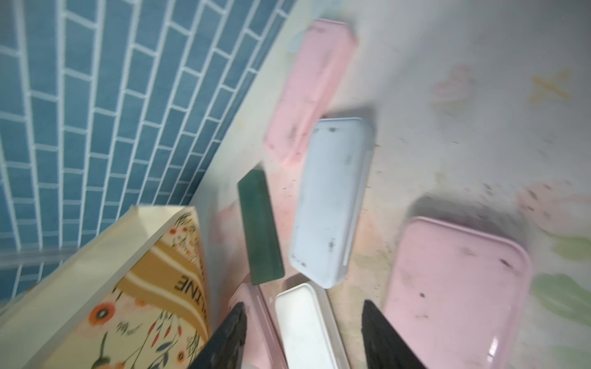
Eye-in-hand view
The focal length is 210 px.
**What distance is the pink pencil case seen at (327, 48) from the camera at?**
About 284 mm.

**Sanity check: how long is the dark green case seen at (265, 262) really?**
About 189 mm.

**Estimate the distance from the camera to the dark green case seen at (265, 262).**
About 350 mm.

